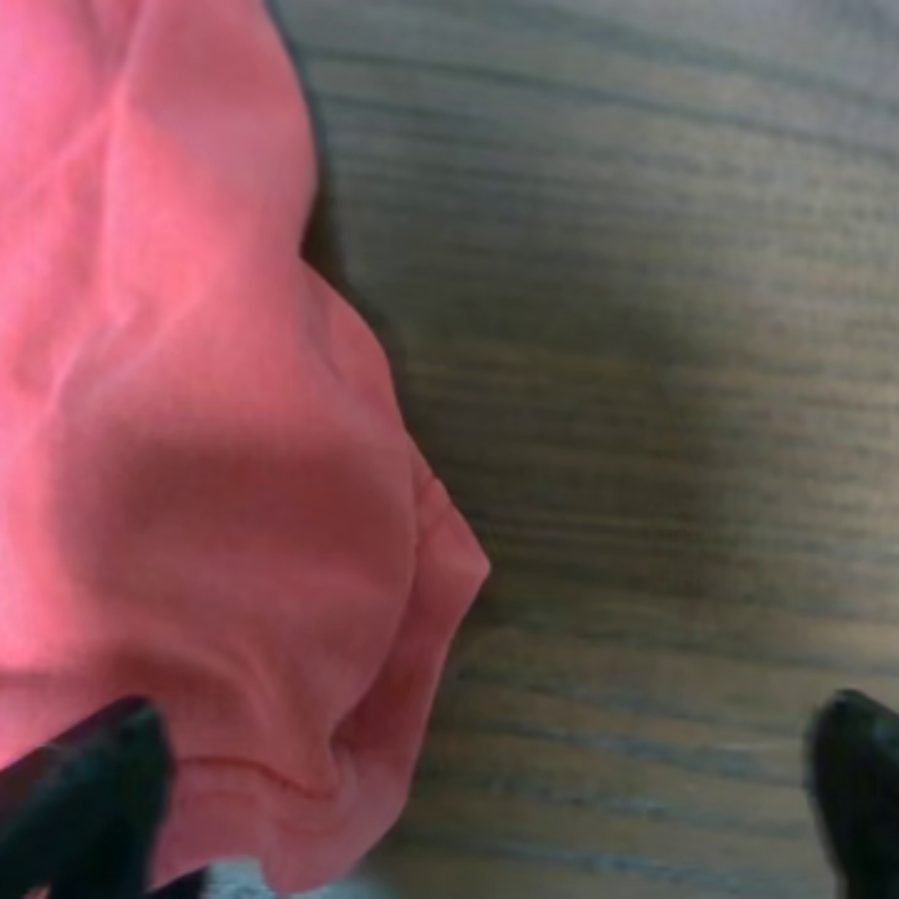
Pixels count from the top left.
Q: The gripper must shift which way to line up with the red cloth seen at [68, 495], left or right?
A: left
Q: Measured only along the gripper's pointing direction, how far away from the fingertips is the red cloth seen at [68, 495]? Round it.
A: 0.04 metres
